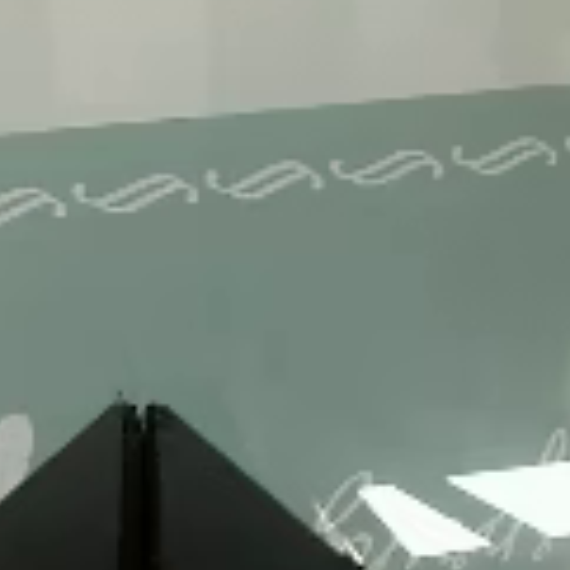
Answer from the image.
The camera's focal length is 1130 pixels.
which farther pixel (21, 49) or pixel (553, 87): pixel (553, 87)
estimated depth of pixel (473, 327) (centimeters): 33.6
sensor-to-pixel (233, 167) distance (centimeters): 29.7
